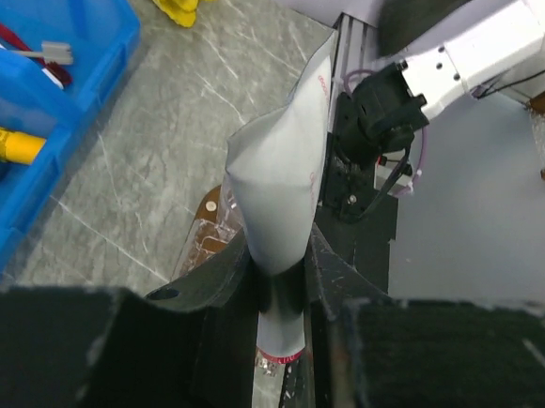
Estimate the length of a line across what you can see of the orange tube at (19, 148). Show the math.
Physical size ~ 2.9 cm
Edges: (16, 162), (23, 133)
Size in pixels = sqrt((23 - 16)**2 + (162 - 133)**2) = 30 px
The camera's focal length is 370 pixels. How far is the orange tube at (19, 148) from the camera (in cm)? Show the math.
Distance = focal length * physical size / size in pixels = 370 * 2.9 / 30 = 35.8 cm
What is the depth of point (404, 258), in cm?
49.4
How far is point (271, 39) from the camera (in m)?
0.574
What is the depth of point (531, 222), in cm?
62.6
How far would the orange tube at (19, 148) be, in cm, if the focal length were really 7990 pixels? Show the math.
Distance = focal length * physical size / size in pixels = 7990 * 2.9 / 30 = 772.4 cm
